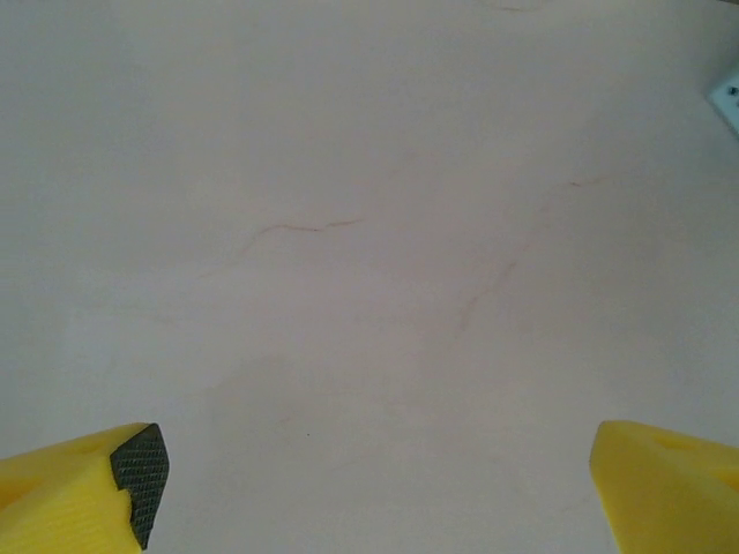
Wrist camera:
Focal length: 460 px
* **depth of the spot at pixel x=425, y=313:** 33 cm
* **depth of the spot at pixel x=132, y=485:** 8 cm
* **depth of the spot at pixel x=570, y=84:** 40 cm
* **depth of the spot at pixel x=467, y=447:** 31 cm
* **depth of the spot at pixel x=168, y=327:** 29 cm
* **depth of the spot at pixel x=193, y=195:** 31 cm
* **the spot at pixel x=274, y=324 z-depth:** 30 cm
